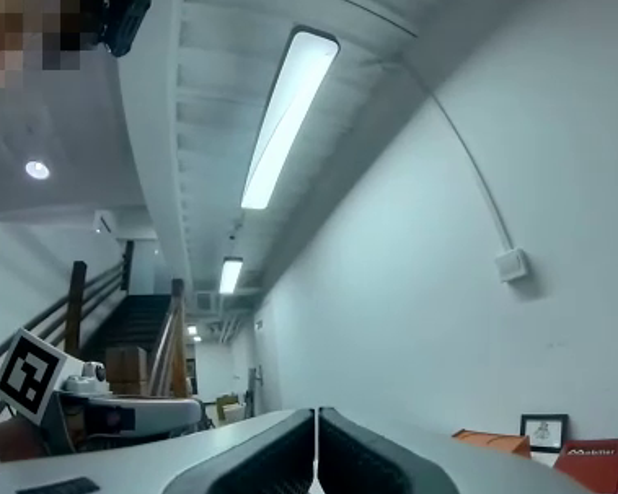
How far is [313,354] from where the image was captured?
6.571 feet

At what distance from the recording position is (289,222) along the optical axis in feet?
8.832

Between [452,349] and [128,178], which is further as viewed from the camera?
[128,178]

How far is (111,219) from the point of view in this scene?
452.0cm

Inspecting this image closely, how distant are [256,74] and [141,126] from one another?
0.674 meters

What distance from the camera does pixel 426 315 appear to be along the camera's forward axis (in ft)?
3.210

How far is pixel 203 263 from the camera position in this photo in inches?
127.43

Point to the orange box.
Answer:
(489, 442)

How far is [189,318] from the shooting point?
429.4 cm

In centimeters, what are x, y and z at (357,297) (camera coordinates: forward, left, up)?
(148.1, -30.4, -30.9)

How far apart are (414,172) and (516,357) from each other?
883mm

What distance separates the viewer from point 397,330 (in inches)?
44.68

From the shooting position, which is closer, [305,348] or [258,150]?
[258,150]

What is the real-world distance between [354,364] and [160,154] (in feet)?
5.767

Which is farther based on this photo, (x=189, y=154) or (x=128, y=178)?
(x=128, y=178)

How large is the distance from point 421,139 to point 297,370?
2.278 metres

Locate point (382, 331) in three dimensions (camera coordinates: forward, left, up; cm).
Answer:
(123.5, -39.7, -44.9)

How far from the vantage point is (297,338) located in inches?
93.50
